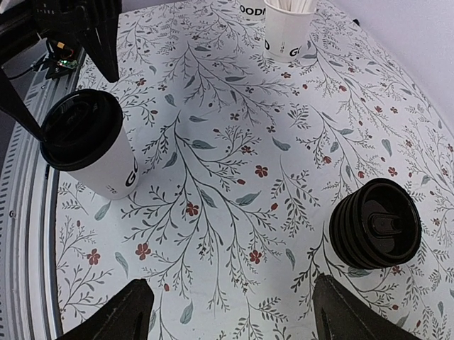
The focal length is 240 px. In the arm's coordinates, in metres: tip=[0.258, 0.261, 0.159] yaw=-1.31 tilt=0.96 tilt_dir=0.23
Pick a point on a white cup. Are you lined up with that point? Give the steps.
White cup: at (286, 27)
Going straight down, the gripper lands at: (226, 293)
Offset right in the image ≈ 0.101 m
Offset up in the image ≈ 0.361 m
Image right, in the arm's axes = (cos(yaw), sin(yaw)) = (cos(-1.31), sin(-1.31)) = (0.258, -0.966)
Image up, in the arm's axes = (-sin(yaw), cos(yaw)) = (0.966, 0.258)
Move = offset right × image right + offset up × image up = 0.101 × (0.258, -0.966) + 0.361 × (0.966, 0.258) = (0.375, -0.004) m
Target = tip + move = (0.258, 0.261) + (0.375, -0.004) = (0.633, 0.257) m
Length of the move = √(0.375² + (-0.004)²) = 0.375 m
Lined up (within 0.02 m)? 0.375 ≥ 0.02, so no
